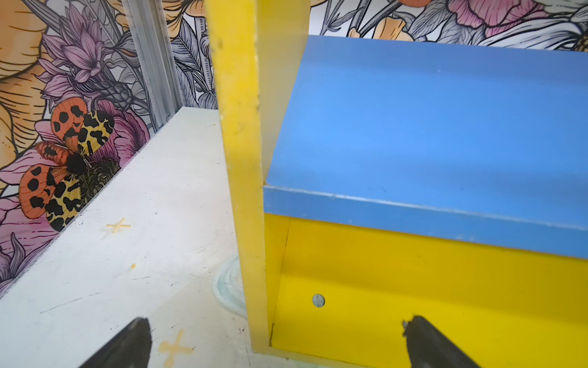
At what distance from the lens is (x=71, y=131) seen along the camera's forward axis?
0.297m

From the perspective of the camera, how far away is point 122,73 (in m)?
0.364

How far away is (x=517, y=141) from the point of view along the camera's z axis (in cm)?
12.3

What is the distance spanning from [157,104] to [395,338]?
461mm

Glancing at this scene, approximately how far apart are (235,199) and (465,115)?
0.405 ft

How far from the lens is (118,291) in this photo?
0.205m

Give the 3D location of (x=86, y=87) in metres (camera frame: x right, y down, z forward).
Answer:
(-0.257, -0.111, 0.310)

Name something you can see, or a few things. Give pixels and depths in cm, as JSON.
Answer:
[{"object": "white table", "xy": [84, 283], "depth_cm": 20.8}]

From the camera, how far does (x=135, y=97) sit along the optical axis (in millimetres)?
397

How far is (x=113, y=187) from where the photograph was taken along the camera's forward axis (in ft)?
0.950

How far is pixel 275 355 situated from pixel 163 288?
103 mm

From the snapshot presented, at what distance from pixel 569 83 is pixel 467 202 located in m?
0.151

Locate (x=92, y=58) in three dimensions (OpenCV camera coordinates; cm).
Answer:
(-25.3, -14.7, 31.5)

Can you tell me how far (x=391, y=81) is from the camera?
16.9 centimetres

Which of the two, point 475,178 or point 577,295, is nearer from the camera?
point 475,178

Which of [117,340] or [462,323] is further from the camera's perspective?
[462,323]

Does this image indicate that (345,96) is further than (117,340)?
Yes

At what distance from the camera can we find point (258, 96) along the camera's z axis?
77 millimetres
